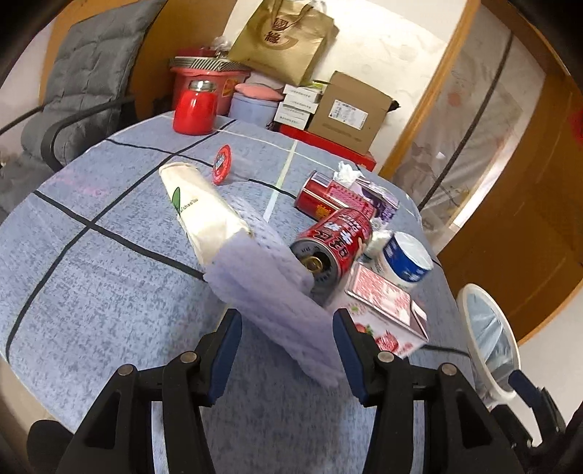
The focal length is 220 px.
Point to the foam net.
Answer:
(270, 288)

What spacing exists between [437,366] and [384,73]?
1025mm

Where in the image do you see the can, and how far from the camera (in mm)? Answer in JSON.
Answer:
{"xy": [332, 248], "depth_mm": 161}

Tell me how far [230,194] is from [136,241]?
12.1 cm

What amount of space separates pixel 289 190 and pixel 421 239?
0.247 m

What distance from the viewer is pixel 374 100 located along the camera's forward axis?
0.615 meters

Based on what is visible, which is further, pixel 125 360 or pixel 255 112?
pixel 255 112

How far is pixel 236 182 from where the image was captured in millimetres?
263

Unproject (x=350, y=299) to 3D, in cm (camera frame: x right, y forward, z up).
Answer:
(3.7, 13.1, -2.7)

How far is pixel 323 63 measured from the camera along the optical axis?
2.218 feet

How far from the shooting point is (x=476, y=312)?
0.339 m

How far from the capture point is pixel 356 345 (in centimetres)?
8.3

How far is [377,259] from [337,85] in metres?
0.718

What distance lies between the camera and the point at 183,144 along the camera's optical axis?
294 millimetres

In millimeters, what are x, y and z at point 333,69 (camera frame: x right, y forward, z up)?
(185, 685, 775)

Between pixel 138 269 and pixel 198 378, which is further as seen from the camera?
pixel 138 269

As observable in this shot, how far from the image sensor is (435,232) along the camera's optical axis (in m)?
1.358

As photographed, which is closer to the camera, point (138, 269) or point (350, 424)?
point (350, 424)

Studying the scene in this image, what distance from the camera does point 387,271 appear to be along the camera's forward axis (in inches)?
7.33
